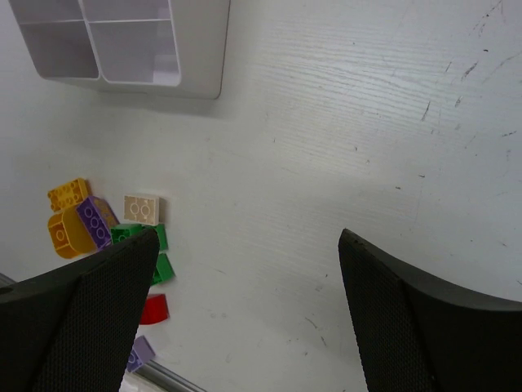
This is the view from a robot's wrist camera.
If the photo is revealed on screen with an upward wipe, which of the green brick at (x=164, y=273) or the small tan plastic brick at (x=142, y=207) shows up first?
the green brick
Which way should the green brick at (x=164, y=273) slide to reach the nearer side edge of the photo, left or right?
left
